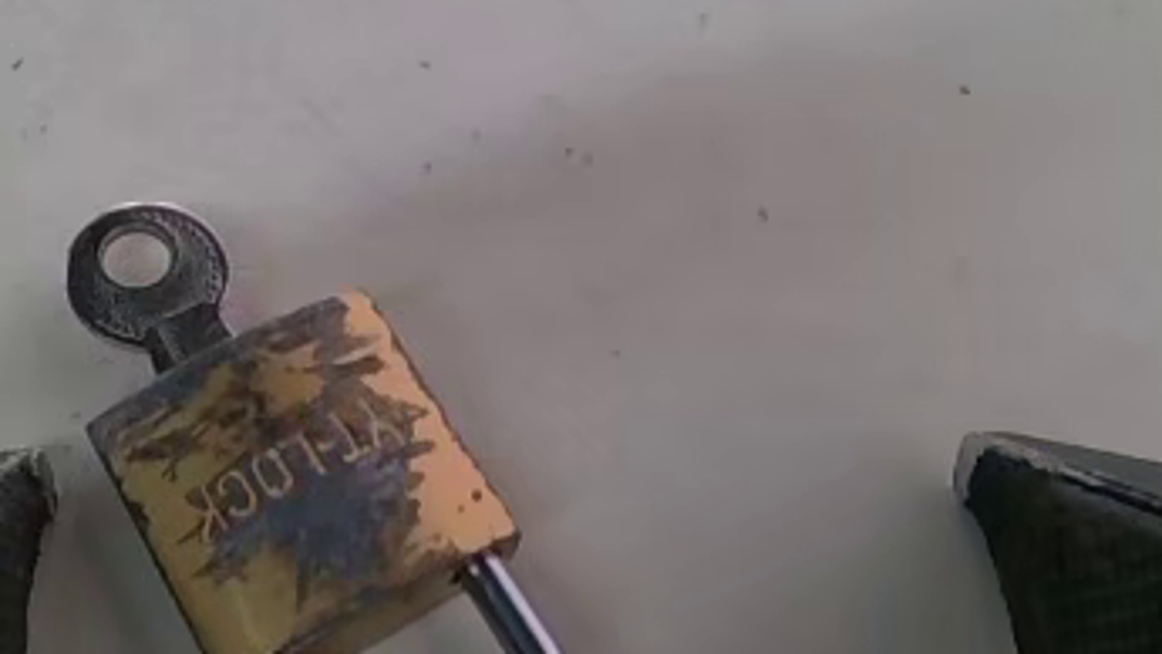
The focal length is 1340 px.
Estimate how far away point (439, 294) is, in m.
0.11
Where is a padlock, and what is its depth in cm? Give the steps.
Location: (311, 503)
Endpoints: (181, 604), (466, 452)
Size in pixels = sqrt((466 - 181)^2 + (604 - 452)^2) = 323 px
True size: about 2.2 cm
Distance = focal length * true size / size in pixels = 1340 * 2.2 / 323 = 9.1 cm
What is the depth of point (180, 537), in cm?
9.2
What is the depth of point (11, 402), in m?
0.11
